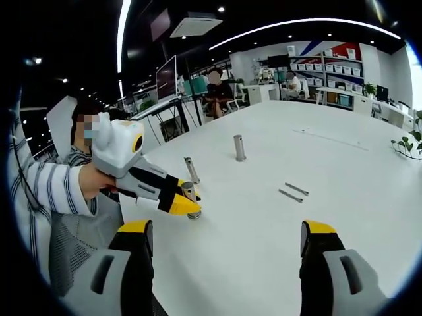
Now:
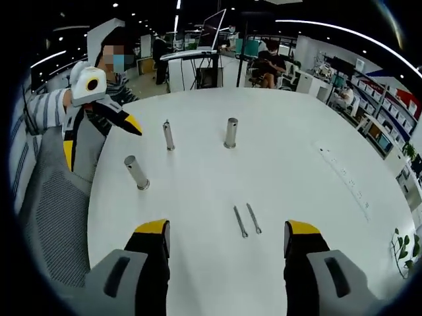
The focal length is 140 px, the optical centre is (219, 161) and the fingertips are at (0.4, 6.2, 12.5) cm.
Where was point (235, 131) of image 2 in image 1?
[242, 145]
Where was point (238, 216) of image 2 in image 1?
[286, 193]
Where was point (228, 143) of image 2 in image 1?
[240, 156]
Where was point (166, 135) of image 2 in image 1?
[190, 171]
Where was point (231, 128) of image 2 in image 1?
[238, 142]
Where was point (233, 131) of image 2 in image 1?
[241, 145]
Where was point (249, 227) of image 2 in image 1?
[299, 195]
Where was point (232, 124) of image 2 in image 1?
[239, 139]
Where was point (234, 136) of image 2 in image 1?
[242, 149]
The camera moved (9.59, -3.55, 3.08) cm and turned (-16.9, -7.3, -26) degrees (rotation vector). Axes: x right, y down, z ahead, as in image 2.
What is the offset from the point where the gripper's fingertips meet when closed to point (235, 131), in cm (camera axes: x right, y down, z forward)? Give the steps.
In image 1: (242, 145)
Lens distortion: small
With the camera's turn undone = (242, 145) rotated by (16.9, 7.3, 26) degrees = (278, 118)
Shift in x = 278 − 235 = 43 px
Pixels from centre = 278 − 219 = 59 px
Depth = (focal length × move right − pixels from centre × move ahead) ÷ shift = (140 × 9.59 − 59 × 3.08) ÷ 43 = (1342.6 − 181.72) ÷ 43 = 1160.88 ÷ 43 = 27.0 cm
Right of the camera = (x − centre x) × depth ÷ focal length = (235 − 219) × 27.0 ÷ 140 = 3.1 cm
Down from the camera = (y − centre y) × depth ÷ focal length = (131 − 161) × 27.0 ÷ 140 = -5.8 cm
From the fingertips = (right, down, depth) − fingertips = (3.1, -5.8, 27.0) − (0.4, 6.2, 12.5) = (2.7, -12.0, 14.5) cm
Would closing now pinch that exact spot? no
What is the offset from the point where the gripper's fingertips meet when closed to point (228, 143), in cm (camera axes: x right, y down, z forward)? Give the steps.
In image 1: (240, 156)
Lens distortion: small
With the camera's turn undone = (240, 156) rotated by (16.9, 7.3, 26) degrees = (269, 129)
Shift in x = 269 − 228 = 41 px
Pixels from centre = 269 − 219 = 50 px
Depth = (focal length × move right − pixels from centre × move ahead) ÷ shift = (140 × 9.59 − 50 × 3.08) ÷ 41 = (1342.6 − 154) ÷ 41 = 1188.6 ÷ 41 = 29.0 cm
Right of the camera = (x − centre x) × depth ÷ focal length = (228 − 219) × 29.0 ÷ 140 = 1.9 cm
Down from the camera = (y − centre y) × depth ÷ focal length = (143 − 161) × 29.0 ÷ 140 = -3.7 cm
From the fingertips = (right, down, depth) − fingertips = (1.9, -3.7, 29.0) − (0.4, 6.2, 12.5) = (1.5, -9.9, 16.5) cm
Would closing now pinch that exact spot? no
